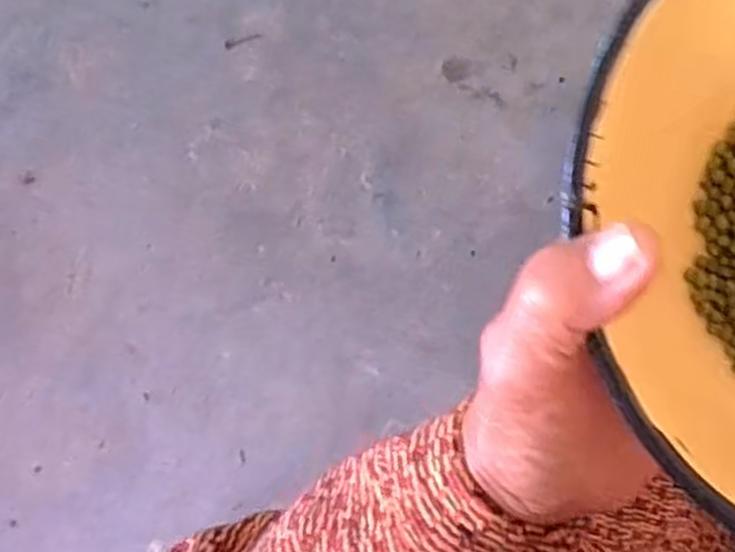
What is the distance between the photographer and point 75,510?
1.040m

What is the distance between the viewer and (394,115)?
1.014m

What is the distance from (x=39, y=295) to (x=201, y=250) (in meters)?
0.210

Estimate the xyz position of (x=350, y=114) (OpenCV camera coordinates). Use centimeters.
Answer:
(-1.8, -22.2, 103.2)

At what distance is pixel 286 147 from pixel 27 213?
13.76 inches

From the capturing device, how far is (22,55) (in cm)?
112.3

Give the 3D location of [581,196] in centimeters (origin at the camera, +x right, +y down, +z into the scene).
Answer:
(5.5, -2.1, 18.8)

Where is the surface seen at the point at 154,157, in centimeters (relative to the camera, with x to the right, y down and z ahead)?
(-27.3, -16.5, 107.1)

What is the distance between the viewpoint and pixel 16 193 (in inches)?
43.59

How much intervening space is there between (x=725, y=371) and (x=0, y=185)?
1086mm

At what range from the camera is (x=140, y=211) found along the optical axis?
3.509 ft

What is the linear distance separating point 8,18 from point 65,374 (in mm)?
488

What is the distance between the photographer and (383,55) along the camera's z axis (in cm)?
102.5

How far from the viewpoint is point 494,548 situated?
0.788 ft

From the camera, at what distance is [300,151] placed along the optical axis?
1.049 m

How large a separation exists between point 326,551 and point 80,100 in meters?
0.970

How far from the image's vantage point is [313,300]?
1010 mm

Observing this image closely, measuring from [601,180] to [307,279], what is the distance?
0.837 meters
